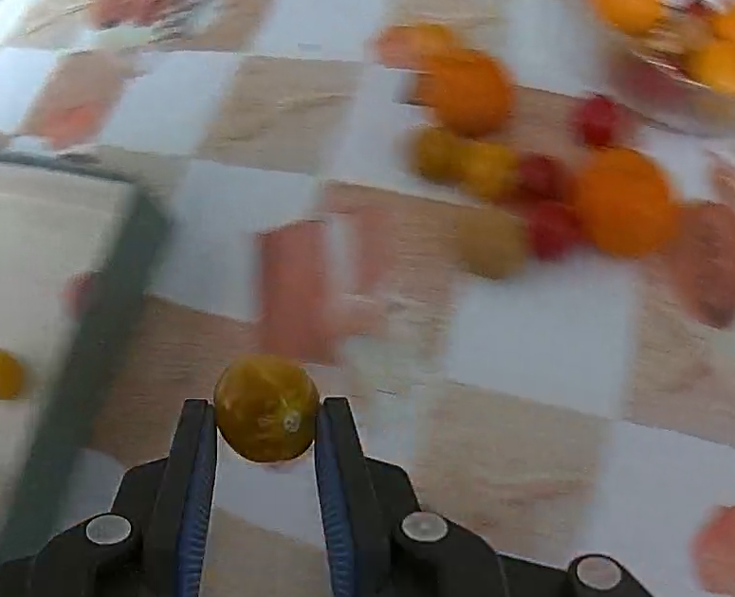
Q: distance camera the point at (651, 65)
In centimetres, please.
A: around 17.6 centimetres
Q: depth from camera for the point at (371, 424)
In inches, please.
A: around 7.5 inches
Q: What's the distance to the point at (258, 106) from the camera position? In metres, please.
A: around 0.251 metres
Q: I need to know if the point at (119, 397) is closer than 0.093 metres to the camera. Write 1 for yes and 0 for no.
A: 0
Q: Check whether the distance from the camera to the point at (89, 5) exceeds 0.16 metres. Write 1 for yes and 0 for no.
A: 1
